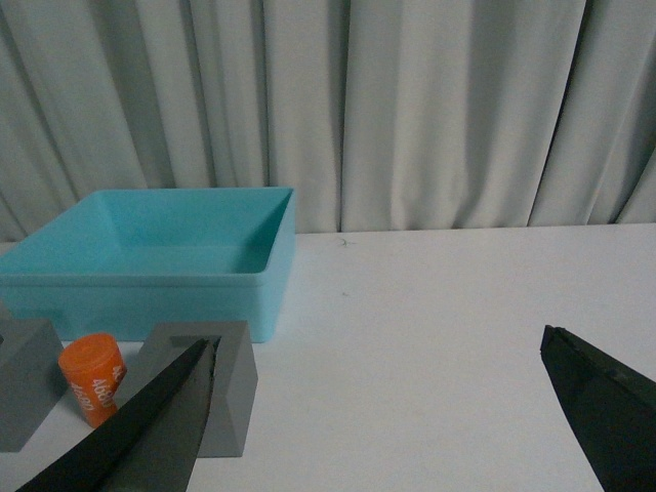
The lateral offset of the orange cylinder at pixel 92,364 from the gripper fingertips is 21.1 centimeters to the left.
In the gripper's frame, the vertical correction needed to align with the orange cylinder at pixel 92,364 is 18.8 centimeters down.
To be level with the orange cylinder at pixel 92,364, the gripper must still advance 17.5 centimeters.
